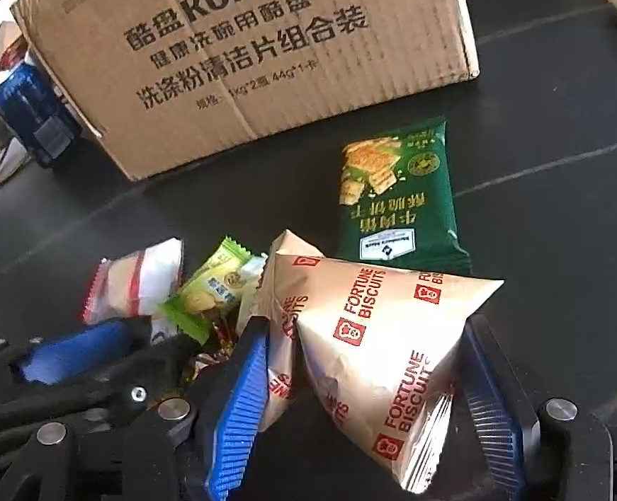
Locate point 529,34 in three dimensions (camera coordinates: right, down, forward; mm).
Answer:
(131, -129, 214)

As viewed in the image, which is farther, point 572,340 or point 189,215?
point 189,215

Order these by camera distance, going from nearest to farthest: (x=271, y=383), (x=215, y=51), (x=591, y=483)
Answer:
(x=591, y=483) < (x=271, y=383) < (x=215, y=51)

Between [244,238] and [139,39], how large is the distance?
0.118 m

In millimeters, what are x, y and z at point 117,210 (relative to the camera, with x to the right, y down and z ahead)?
(-134, -25, 284)

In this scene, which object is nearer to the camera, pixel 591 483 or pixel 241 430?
pixel 591 483

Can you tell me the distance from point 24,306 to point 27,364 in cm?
15.0

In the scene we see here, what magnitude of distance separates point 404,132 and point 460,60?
0.049m

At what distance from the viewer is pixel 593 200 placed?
0.459 ft

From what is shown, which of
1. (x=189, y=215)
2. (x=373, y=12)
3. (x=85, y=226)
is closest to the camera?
(x=373, y=12)

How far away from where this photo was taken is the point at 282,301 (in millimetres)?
114

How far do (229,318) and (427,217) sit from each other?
0.088m

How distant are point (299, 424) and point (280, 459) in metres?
0.014

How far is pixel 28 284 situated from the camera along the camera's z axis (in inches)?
11.28

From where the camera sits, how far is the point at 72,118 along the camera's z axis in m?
0.405

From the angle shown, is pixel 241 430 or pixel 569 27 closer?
pixel 241 430

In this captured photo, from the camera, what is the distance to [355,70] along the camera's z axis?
0.204 metres

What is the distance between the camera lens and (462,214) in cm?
16.4

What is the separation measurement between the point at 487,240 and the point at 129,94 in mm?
203

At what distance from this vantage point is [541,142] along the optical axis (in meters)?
0.166

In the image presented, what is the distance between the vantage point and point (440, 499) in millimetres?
109

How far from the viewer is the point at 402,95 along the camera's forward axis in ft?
0.705

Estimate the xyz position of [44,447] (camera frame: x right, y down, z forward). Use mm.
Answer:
(-51, 38, 65)
